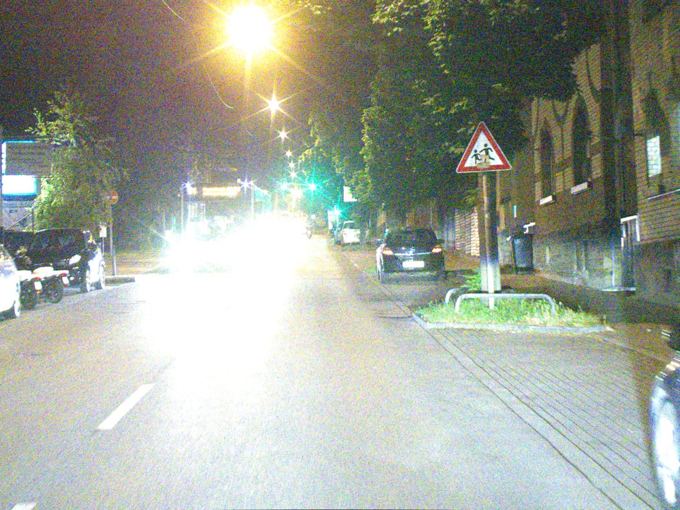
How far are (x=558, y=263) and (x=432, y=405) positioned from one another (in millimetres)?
23994

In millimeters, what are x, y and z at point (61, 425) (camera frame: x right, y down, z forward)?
(-2205, 1345, 11536)

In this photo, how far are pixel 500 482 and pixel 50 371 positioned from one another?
27.3 feet

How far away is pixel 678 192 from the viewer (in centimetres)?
2380

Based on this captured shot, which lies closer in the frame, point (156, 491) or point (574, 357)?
point (156, 491)

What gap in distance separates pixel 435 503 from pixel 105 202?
42.5m

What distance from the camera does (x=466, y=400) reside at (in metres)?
12.7

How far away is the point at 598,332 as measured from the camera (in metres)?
19.2

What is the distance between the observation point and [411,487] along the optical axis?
8.70 meters

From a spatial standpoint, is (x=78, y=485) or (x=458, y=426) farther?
(x=458, y=426)

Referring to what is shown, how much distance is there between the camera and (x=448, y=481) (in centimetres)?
887

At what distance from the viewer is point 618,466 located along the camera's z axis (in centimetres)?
935

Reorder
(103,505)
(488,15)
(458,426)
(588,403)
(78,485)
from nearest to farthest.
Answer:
(103,505) < (78,485) < (458,426) < (588,403) < (488,15)

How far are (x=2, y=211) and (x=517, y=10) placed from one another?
3374cm

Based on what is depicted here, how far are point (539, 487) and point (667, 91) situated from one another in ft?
56.6

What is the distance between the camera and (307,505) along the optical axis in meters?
8.12

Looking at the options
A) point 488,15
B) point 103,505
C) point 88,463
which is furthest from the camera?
point 488,15

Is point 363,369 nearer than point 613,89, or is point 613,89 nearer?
point 363,369

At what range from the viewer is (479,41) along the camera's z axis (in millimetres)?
19465

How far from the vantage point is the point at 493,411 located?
12027 millimetres

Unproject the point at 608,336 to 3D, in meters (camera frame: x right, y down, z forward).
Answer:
(3.44, 1.04, 18.65)

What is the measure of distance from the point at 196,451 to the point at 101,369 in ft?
19.6

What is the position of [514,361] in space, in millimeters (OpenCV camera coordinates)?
(1944, 1176, 16224)
